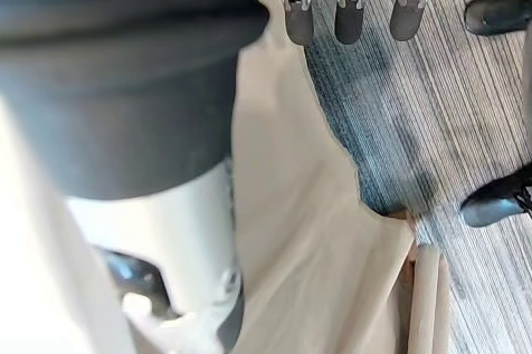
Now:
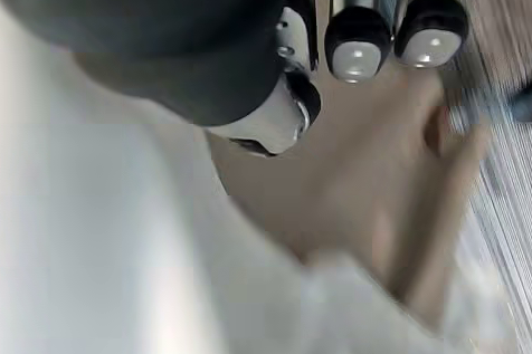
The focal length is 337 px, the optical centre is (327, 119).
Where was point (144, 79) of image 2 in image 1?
on the gripper
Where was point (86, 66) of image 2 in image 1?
on the gripper
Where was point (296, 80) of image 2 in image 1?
on the gripper
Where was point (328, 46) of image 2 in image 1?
on the gripper
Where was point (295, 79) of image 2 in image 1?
on the gripper
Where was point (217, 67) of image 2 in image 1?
on the gripper
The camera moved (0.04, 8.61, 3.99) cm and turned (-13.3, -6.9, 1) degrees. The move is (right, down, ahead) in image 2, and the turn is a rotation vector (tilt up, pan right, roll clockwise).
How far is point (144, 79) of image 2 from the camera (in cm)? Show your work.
Same point in image 1: it moves with the camera, so can't triangulate
Depth by eye ~ 6.8 cm
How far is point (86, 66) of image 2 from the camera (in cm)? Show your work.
Same point in image 1: it moves with the camera, so can't triangulate
Depth by eye ~ 6.5 cm
